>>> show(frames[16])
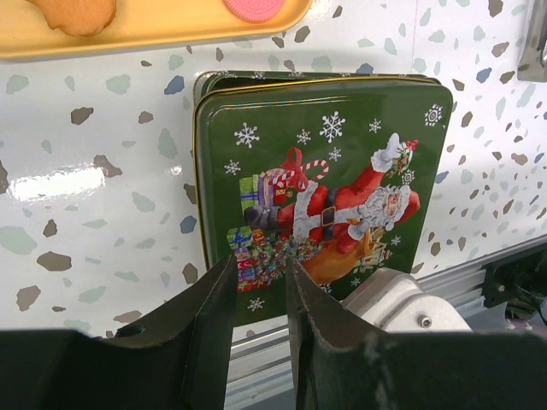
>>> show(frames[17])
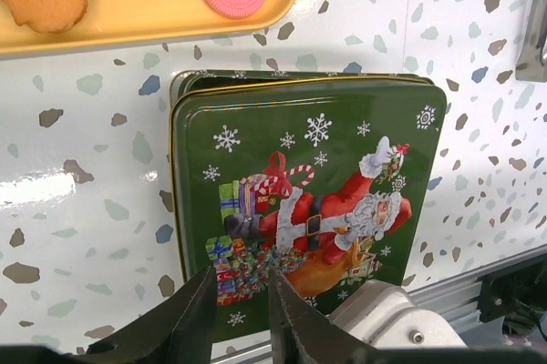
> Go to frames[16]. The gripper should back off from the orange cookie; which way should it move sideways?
right
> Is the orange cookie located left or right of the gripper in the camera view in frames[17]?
left
